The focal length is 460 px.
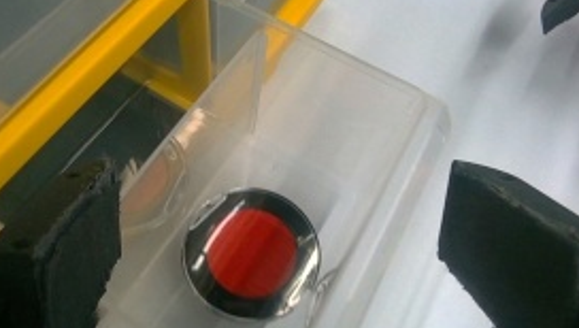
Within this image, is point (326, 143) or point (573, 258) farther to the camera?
point (326, 143)

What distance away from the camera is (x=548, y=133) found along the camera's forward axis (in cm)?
30.4

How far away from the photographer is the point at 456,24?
1.140 ft

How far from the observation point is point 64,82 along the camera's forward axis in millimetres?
133

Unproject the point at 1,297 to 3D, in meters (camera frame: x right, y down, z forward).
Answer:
(-0.041, 0.019, 0.061)

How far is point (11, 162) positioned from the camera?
123mm

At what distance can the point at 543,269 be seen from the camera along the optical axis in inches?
2.87

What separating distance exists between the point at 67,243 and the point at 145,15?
10.7cm

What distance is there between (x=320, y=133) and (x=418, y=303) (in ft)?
0.361

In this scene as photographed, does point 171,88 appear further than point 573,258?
Yes

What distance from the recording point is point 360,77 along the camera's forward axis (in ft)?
0.576

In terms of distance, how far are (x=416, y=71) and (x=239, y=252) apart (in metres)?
0.185

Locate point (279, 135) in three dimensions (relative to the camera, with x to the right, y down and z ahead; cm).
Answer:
(-0.7, -1.7, 28.2)

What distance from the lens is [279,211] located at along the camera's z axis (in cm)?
21.8

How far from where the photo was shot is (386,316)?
234 mm

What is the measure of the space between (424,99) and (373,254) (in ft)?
0.198

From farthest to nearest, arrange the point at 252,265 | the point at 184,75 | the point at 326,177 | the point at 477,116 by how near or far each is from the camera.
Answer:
the point at 477,116, the point at 326,177, the point at 184,75, the point at 252,265

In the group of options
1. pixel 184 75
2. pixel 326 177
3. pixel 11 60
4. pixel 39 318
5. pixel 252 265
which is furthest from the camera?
pixel 326 177

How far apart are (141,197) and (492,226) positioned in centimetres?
11.6

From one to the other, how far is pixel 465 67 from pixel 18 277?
1.045ft

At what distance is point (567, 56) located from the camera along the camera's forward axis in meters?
0.340

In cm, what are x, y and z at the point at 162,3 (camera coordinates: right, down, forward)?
(-4.5, -5.7, 15.8)

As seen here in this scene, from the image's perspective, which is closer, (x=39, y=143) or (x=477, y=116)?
(x=39, y=143)
